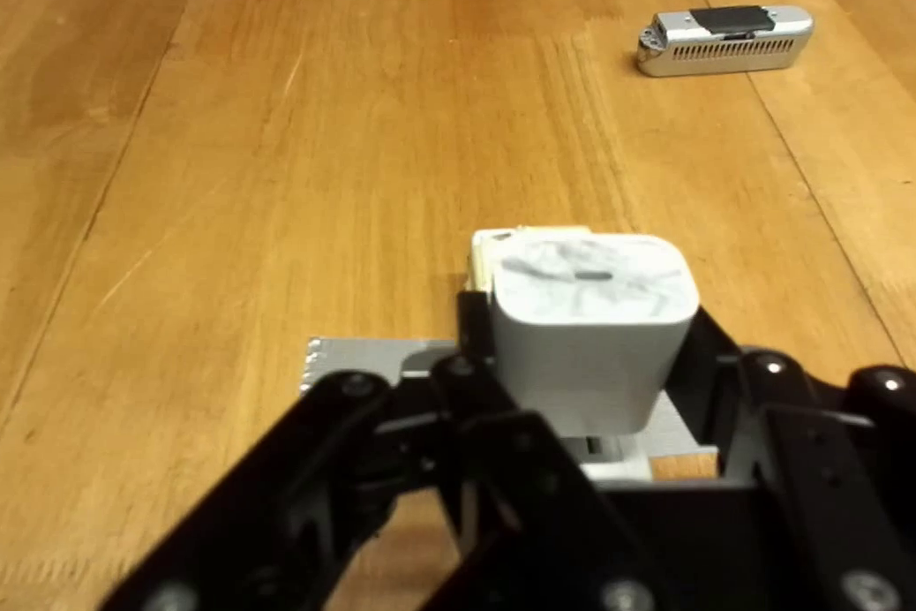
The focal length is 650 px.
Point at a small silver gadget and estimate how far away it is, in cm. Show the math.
Position in the image: (729, 38)
Opposite edges: (638, 45), (811, 33)
Size in pixels = sqrt((811 - 638)^2 + (45 - 33)^2) = 173 px
Actual size ≈ 8.8 cm
Depth = focal length * actual size / size in pixels = 650 * 8.8 / 173 = 33.1 cm
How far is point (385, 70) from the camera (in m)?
0.340
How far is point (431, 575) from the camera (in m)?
0.185
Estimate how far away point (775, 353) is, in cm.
13.6
